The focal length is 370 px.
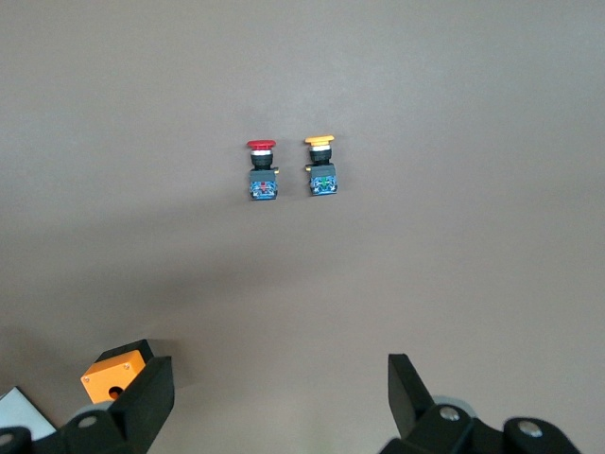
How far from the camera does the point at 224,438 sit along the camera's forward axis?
599 millimetres

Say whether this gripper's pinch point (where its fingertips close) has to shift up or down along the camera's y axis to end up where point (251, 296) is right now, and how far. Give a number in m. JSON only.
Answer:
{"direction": "down", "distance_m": 0.042}

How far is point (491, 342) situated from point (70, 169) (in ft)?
2.245

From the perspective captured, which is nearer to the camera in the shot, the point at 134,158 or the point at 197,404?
the point at 134,158

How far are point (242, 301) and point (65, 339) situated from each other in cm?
27.2

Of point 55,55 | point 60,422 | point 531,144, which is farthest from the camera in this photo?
point 60,422

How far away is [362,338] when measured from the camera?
57.5 centimetres

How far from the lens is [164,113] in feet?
1.593

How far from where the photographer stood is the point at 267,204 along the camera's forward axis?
52.1 centimetres

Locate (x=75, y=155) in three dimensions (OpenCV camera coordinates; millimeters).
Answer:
(-310, -99, 490)

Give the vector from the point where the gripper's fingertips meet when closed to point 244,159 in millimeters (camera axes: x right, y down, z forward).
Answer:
(-72, -155, 342)

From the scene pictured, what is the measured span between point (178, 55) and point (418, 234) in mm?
413

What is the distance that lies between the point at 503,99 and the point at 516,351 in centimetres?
40.0

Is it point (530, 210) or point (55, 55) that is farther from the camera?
point (530, 210)

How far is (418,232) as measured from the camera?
54.3 cm

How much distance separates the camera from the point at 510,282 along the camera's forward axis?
570 millimetres

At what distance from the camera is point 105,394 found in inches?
19.70

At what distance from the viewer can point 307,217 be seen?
1.733 feet

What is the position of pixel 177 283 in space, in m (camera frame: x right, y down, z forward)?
(-0.188, 0.081, 0.537)

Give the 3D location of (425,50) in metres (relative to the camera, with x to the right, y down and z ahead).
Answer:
(0.163, -0.239, 0.488)

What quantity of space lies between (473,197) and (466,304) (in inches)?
6.67

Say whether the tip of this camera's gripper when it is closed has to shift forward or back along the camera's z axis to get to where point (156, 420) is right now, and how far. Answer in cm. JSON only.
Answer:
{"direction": "back", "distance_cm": 2.9}

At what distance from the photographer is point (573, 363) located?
0.610 metres

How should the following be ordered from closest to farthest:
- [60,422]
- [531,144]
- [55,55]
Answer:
1. [55,55]
2. [531,144]
3. [60,422]

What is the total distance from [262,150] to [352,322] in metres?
0.293

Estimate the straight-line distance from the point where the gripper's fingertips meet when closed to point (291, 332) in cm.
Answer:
41.4
